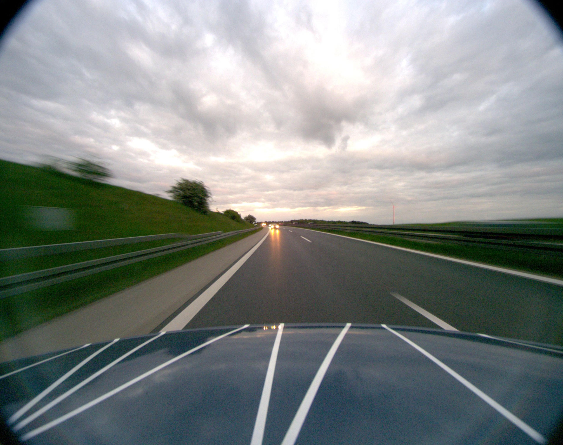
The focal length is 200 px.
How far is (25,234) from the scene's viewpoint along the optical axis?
6780 mm

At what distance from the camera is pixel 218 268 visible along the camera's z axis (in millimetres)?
7492

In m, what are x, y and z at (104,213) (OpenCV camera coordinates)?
(-11.08, -0.67, 12.33)

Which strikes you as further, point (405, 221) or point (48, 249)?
point (405, 221)

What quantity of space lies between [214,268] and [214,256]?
2887mm

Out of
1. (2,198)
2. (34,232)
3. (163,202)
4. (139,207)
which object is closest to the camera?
(34,232)

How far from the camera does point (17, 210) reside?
7906mm

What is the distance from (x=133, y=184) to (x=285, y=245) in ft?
57.5

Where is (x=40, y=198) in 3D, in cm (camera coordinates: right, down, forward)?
(-1256, -138, 1027)

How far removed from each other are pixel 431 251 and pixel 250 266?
8.38 m

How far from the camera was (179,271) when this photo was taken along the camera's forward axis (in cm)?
716

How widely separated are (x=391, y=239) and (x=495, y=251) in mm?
7017

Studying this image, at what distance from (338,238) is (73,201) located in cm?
1875

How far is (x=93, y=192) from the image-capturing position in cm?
1455

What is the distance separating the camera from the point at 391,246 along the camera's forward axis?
11641 mm

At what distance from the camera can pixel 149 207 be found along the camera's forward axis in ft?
62.5

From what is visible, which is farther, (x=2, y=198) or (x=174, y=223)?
(x=174, y=223)

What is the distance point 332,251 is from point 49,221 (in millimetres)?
12517

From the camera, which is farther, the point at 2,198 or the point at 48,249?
the point at 2,198

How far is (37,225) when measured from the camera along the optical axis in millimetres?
7652

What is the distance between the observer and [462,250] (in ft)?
29.6

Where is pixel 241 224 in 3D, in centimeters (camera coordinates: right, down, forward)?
(-1038, -11, 4989)

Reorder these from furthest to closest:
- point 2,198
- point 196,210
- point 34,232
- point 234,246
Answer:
point 196,210, point 234,246, point 2,198, point 34,232
